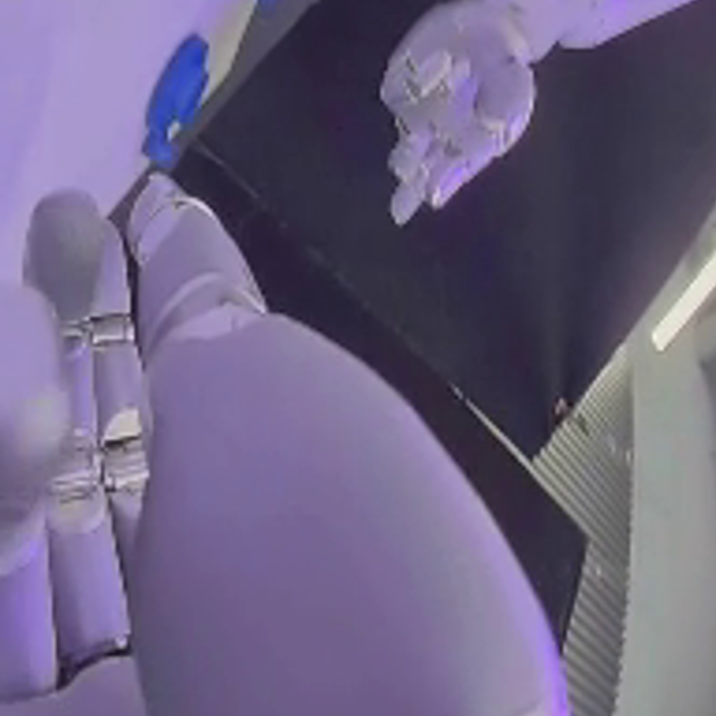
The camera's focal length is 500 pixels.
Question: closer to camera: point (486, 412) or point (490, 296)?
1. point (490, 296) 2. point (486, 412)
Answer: 1

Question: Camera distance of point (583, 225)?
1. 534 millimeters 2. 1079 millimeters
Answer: 2

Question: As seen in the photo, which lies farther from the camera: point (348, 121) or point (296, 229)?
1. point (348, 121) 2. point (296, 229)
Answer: 2

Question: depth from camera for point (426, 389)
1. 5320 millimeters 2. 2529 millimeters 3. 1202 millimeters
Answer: 3

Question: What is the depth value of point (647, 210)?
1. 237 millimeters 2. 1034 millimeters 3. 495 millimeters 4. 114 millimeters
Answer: 2

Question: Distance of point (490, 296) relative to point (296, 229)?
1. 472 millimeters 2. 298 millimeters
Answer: 1

